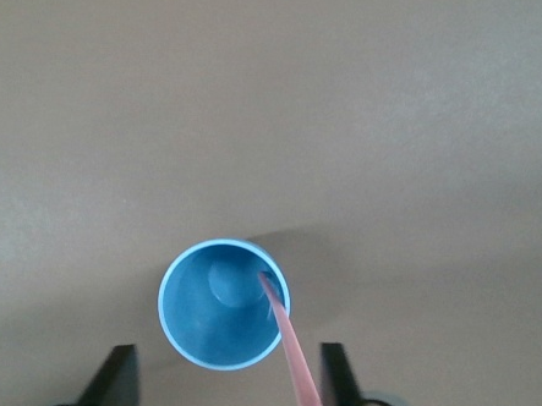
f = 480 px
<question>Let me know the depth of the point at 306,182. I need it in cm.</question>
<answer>about 38.4 centimeters</answer>
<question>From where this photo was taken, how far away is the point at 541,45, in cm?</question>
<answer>about 37.7 centimeters</answer>
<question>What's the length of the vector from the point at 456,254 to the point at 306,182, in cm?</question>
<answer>about 13.3 centimeters</answer>
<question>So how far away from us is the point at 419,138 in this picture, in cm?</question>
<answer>about 38.1 centimeters</answer>
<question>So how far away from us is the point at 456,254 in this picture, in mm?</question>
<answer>about 382 millimeters</answer>
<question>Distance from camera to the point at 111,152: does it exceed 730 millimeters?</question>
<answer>no</answer>
